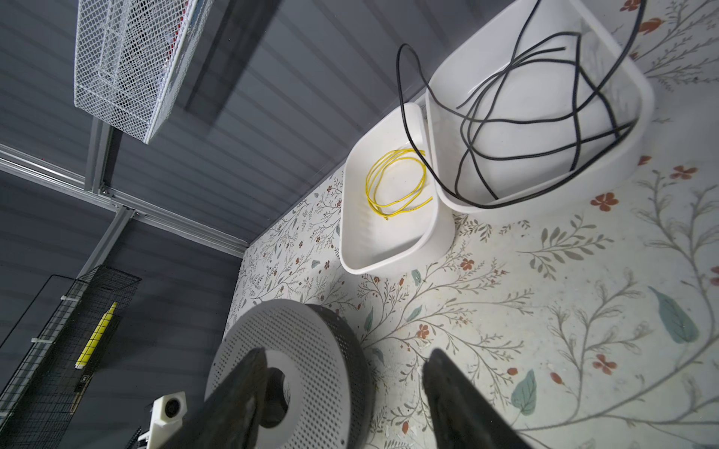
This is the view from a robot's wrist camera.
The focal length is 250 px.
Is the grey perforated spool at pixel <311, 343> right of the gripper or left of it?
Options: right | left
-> left
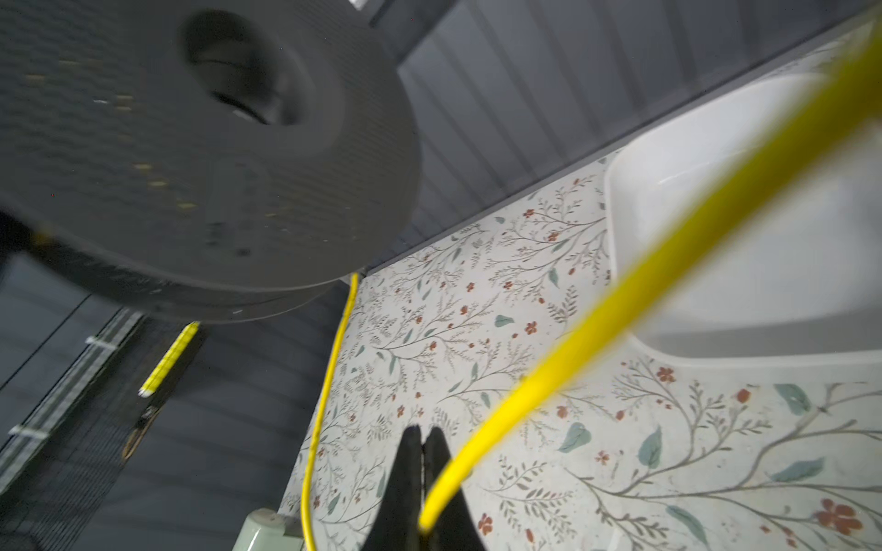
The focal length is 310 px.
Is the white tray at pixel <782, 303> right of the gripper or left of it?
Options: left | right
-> right
